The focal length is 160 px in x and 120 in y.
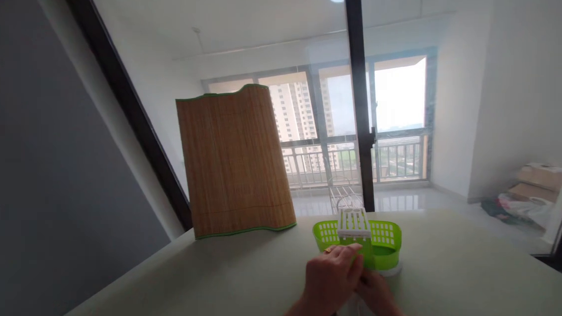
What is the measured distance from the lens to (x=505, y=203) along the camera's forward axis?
1.210m

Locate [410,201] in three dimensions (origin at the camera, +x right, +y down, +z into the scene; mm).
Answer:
(2563, 1147, 2561)

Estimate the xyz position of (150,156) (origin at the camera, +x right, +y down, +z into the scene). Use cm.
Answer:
(-71.7, -0.9, 107.9)

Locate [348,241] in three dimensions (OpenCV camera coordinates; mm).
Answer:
(148, 244, 308)

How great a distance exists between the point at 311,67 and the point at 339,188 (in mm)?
2148

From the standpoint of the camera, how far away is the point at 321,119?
193.6 cm

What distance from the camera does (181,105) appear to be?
852 millimetres

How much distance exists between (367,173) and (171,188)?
1.175 metres

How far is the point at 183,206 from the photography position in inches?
45.61

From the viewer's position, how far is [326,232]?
47.2 centimetres

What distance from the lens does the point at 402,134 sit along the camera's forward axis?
27.58 inches

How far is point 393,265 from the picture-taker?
325mm

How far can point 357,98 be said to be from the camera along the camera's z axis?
66.8cm

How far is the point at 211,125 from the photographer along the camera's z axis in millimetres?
804

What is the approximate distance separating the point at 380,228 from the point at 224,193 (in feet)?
2.105

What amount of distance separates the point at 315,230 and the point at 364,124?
0.632 meters
